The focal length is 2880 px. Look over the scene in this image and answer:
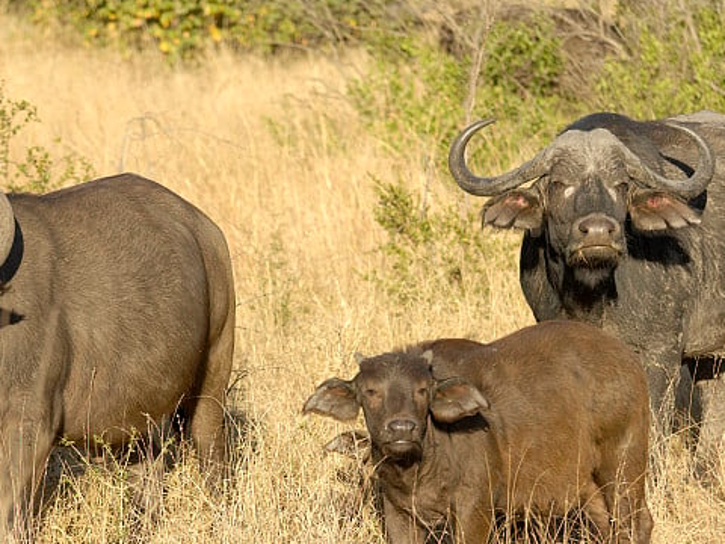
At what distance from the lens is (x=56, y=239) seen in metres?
12.7

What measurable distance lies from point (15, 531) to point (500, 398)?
2.08 metres

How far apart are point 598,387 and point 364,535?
5.41 ft

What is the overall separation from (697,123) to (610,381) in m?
5.44

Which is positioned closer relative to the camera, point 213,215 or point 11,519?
point 11,519

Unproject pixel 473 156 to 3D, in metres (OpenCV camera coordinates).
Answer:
(0.95, -0.99, 24.84)

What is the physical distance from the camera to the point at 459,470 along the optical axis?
10.9 metres

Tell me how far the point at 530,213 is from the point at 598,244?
4.14 ft

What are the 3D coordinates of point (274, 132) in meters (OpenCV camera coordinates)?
(-0.81, -1.28, 26.34)

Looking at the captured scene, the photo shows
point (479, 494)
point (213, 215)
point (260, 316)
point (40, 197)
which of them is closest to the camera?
point (479, 494)

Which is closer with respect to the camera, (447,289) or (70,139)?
(447,289)

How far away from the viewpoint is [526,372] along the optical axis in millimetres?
11457

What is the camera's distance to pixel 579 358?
1156 centimetres

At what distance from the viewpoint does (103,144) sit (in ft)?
86.5

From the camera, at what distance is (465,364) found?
11.4m

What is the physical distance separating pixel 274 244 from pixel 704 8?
6.37 m

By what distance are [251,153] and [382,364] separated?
15.2 metres

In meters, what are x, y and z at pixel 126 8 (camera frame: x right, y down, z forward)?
(-2.95, -3.29, 35.94)

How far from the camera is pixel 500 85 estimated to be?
2700 cm

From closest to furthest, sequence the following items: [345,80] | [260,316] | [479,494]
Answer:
[479,494] → [260,316] → [345,80]

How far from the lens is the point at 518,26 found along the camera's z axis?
27.3 metres

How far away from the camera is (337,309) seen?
63.6 ft

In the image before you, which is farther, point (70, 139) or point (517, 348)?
point (70, 139)
